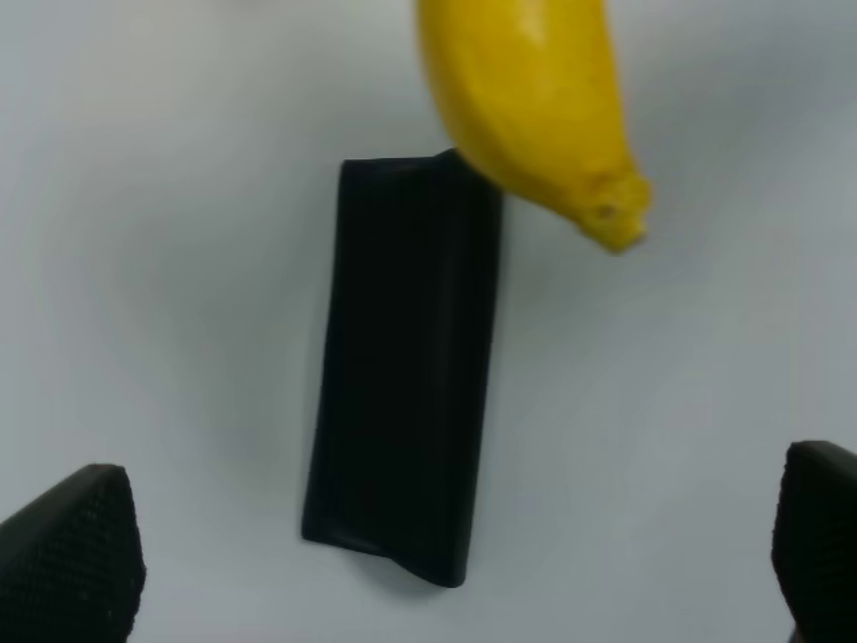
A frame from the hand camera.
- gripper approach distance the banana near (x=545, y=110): 8 centimeters
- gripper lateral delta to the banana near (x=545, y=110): right by 2 centimeters
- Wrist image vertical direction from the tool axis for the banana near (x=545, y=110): up
